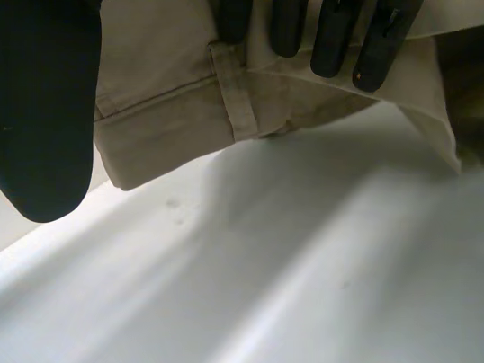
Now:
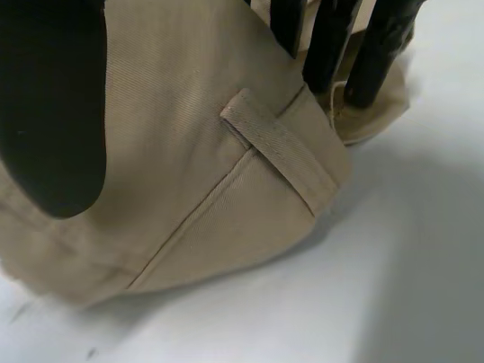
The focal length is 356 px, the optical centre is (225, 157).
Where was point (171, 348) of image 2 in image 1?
out of view
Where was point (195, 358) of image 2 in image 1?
out of view
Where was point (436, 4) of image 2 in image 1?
out of view
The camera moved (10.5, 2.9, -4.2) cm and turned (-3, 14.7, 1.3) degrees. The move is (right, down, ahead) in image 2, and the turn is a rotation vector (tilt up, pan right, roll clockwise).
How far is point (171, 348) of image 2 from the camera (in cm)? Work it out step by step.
Match in image 1: out of view, so can't triangulate
Depth by eye: about 20.9 cm
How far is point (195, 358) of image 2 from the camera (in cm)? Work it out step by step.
Match in image 1: out of view, so can't triangulate
Depth by eye: about 20.0 cm
